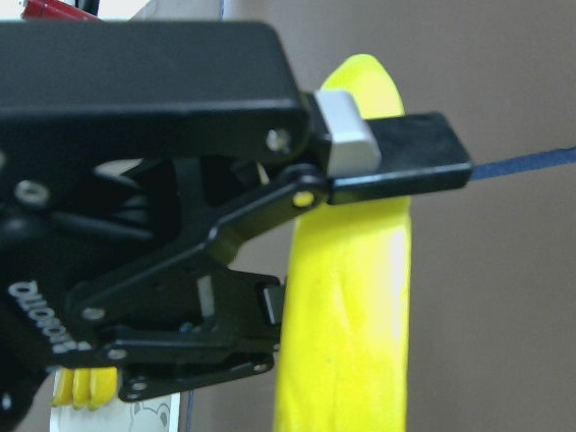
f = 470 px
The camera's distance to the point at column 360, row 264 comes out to 4.9 in.
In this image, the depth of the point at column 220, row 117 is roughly 3.6 in.
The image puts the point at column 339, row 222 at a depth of 5.1 in.
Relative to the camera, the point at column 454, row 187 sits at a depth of 4.8 in.
